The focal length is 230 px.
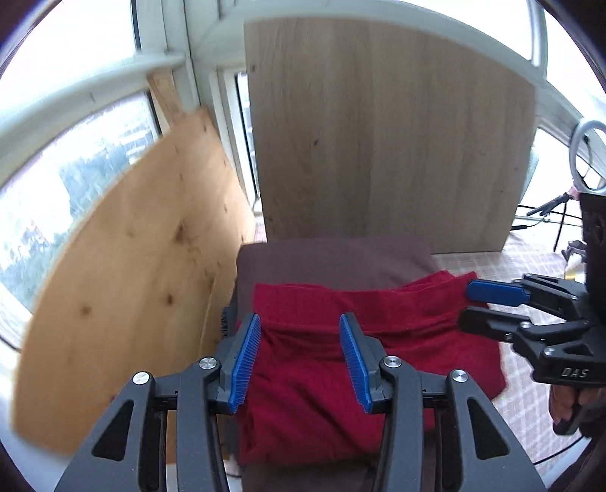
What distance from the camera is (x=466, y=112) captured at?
24.3 centimetres

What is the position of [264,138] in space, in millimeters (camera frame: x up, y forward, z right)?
(187, 335, -55)

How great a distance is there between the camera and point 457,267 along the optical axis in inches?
16.39

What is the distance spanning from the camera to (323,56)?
0.750ft

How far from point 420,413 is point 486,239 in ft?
1.691

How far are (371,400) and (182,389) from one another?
0.199 feet

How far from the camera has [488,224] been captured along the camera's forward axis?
1.185ft

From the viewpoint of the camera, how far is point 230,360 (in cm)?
7.8

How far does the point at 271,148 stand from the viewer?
1.139ft

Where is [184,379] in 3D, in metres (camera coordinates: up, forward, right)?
(-0.041, 0.064, -0.039)

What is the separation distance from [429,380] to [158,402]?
3.86 inches

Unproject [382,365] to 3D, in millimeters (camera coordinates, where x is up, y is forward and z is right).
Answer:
(-38, 72, 29)

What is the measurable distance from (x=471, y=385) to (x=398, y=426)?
0.033 m

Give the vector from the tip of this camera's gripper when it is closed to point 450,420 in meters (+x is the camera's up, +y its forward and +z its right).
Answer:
(-0.016, -0.083, 0.047)

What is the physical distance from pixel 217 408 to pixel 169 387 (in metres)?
0.020

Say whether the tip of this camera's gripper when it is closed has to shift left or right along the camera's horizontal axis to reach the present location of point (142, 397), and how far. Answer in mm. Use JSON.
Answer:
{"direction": "left", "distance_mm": 50}

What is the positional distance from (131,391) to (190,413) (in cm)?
2.5

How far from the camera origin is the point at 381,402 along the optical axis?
61mm

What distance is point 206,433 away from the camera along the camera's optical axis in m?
0.044

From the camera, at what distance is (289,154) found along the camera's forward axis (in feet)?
1.162
